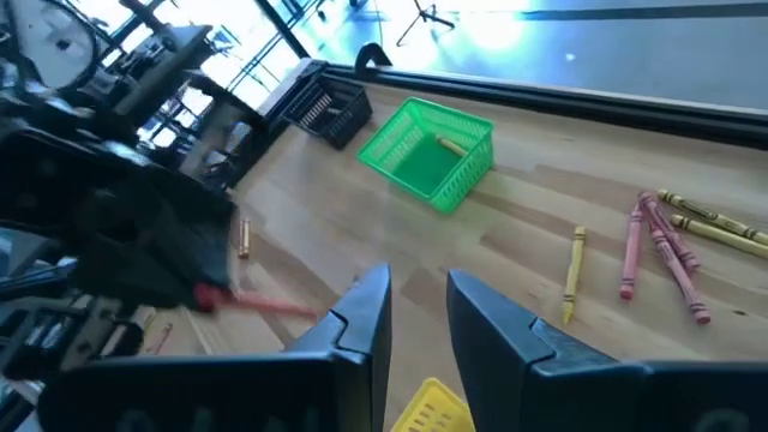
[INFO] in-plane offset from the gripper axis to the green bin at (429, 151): right: 0.039 metres, down: 0.047 metres
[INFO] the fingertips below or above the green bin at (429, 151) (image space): below
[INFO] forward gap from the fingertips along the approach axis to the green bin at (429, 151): 0.426 metres
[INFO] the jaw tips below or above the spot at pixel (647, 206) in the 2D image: below
